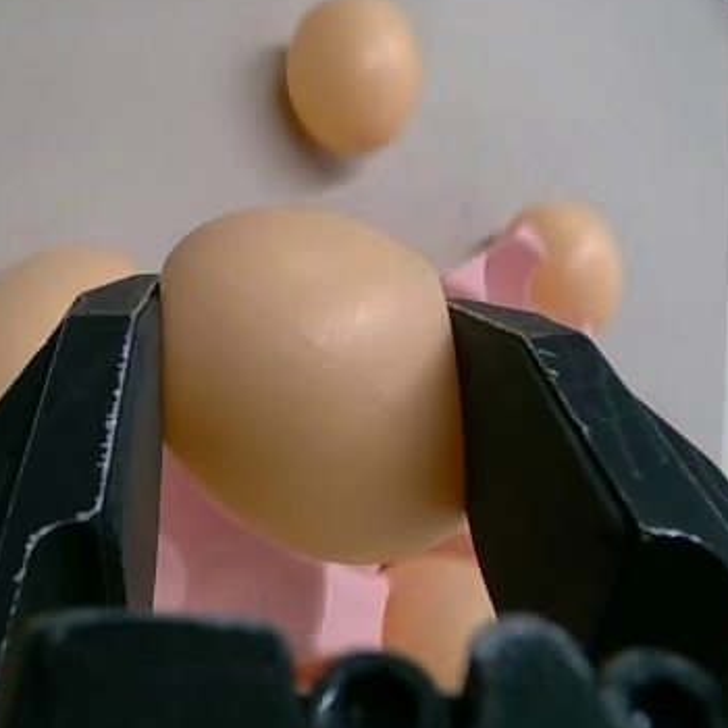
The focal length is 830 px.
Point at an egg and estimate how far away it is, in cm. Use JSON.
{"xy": [308, 346], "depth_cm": 8.8}
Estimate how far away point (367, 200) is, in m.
0.263
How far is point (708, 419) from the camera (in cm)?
34.0
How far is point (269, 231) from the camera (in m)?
0.098
